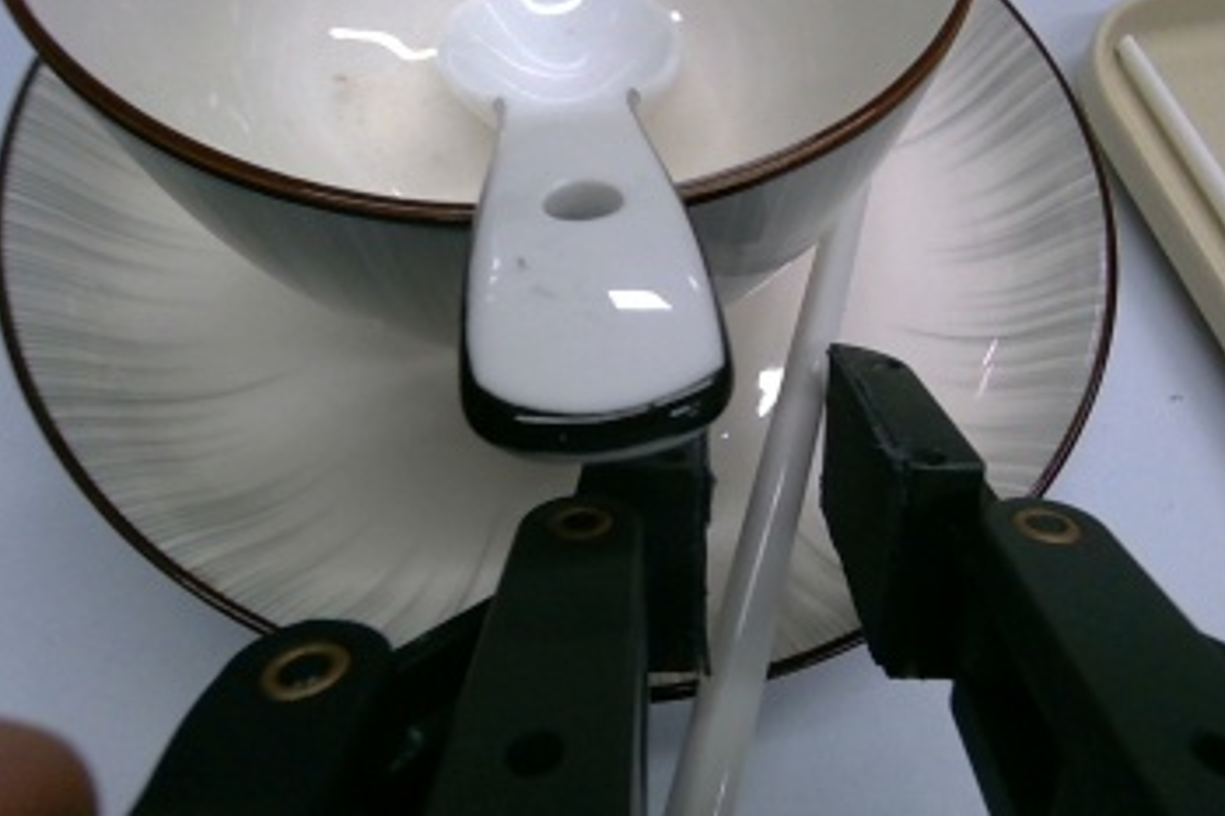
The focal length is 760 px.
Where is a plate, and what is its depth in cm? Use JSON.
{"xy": [271, 450], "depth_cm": 11.9}
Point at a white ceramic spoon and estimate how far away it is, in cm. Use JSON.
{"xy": [593, 337], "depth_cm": 5.0}
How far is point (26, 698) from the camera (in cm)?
11.5
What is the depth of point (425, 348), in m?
0.136
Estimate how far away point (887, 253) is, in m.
0.156
